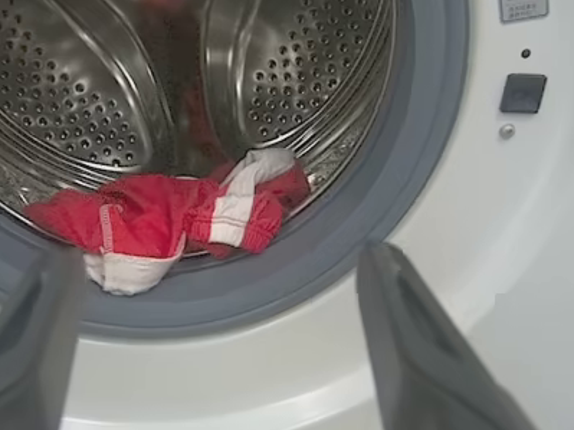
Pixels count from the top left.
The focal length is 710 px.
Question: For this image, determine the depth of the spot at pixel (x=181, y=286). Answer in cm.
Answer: Around 44.9 centimeters.

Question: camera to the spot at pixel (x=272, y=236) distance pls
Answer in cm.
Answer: Around 45.9 centimeters.

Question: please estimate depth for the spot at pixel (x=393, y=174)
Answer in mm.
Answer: Around 400 millimeters.

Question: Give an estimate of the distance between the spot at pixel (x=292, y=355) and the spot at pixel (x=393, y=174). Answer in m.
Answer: Around 0.139 meters.

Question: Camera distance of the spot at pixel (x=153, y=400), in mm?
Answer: Around 459 millimeters.

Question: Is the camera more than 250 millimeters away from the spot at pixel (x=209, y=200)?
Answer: Yes.

